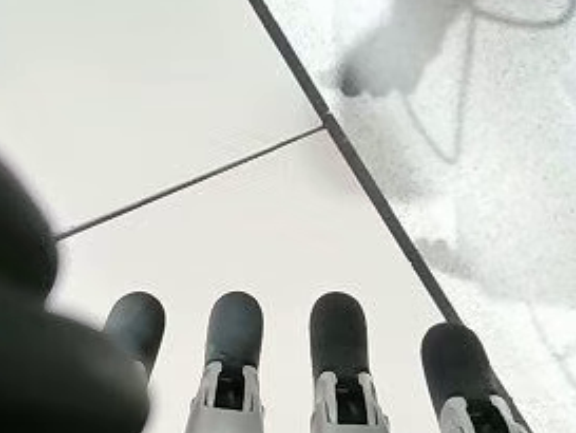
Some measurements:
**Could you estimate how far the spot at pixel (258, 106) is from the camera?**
Approx. 45.8 centimetres.

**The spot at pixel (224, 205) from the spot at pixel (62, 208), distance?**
Approx. 11.7 centimetres.

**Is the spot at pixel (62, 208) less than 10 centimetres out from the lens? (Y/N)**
N.

